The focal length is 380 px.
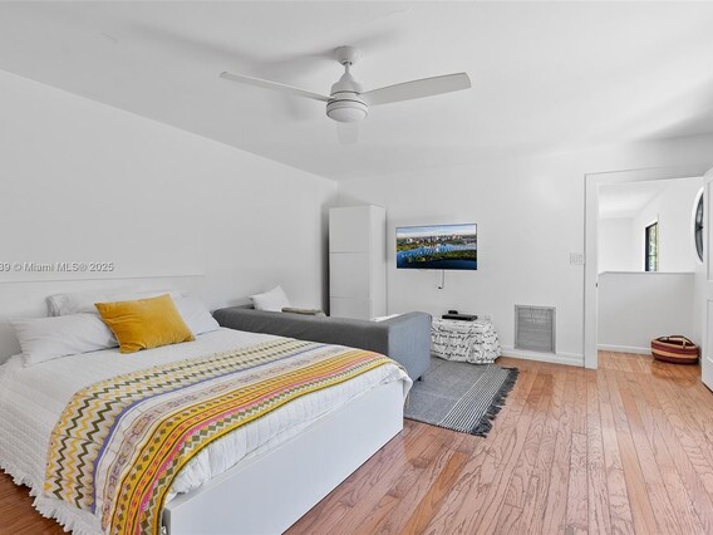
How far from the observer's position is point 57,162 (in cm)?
277

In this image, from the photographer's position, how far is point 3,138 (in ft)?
8.23

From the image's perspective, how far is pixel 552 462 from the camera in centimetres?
221

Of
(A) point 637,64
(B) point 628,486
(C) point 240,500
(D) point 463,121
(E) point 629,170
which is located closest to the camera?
(C) point 240,500

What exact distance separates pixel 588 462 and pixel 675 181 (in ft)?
16.9

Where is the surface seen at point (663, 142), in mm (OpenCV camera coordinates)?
(3072, -1249, 3853)

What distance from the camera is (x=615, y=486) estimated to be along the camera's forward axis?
77.7 inches

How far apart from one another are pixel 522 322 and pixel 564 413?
1.77 m

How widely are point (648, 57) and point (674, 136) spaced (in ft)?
6.56

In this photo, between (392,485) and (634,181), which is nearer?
(392,485)

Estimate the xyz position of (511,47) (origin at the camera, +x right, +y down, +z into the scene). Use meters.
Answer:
(0.88, -1.25, 2.18)

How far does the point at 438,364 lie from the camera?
13.7 ft

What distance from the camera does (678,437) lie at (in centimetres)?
250

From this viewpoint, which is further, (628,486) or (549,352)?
(549,352)

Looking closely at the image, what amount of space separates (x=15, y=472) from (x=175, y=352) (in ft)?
3.07

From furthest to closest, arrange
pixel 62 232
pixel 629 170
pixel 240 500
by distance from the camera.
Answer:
pixel 629 170
pixel 62 232
pixel 240 500

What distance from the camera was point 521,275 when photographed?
4.56 metres

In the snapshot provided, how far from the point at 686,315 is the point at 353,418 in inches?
188

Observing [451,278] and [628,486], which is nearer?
[628,486]

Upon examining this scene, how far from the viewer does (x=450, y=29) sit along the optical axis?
201cm

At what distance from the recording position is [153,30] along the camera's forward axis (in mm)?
2030

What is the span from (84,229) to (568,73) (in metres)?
3.61

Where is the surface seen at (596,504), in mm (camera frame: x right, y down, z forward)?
(1146, 1129, 1833)
